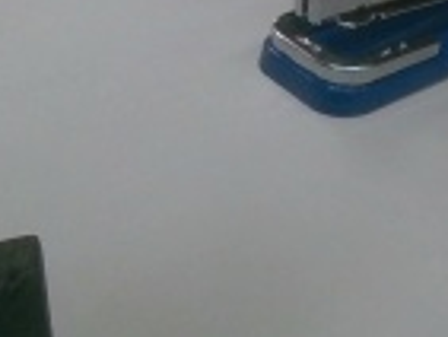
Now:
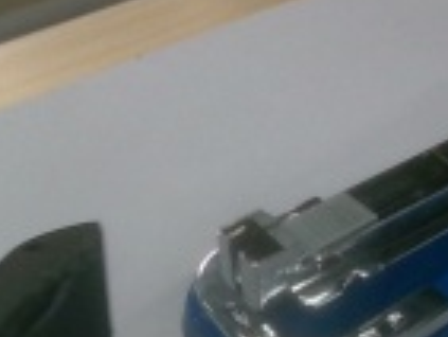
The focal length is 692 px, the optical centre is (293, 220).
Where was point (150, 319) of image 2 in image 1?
[236, 61]
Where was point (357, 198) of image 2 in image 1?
out of view
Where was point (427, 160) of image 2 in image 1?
out of view
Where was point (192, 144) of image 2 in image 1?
out of view
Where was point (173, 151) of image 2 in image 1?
out of view
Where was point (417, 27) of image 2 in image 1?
out of view
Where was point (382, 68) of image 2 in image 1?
out of view
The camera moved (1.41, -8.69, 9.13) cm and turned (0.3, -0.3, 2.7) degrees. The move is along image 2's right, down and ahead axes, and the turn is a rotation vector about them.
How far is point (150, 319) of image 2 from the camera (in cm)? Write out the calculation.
In image 1: (236, 61)
Lens distortion: small
Without the rotation = (236, 61) rotated by (-0.3, 0.3, -2.7) degrees = (232, 68)
Parallax in y = 68 - 319 = -251 px
Pixels from centre = 68 - 220 = -152 px
Depth = (focal length * move down - pixels from centre * move ahead) / parallax = (692 * (-8.69) - (-152) * 9.13) / (-251) = (-6013.48 - (-1387.76)) / (-251) = -4625.72 / (-251) = 18.4 cm
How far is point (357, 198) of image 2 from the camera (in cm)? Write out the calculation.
In image 1: out of view, so can't triangulate
Depth by eye: about 16.6 cm
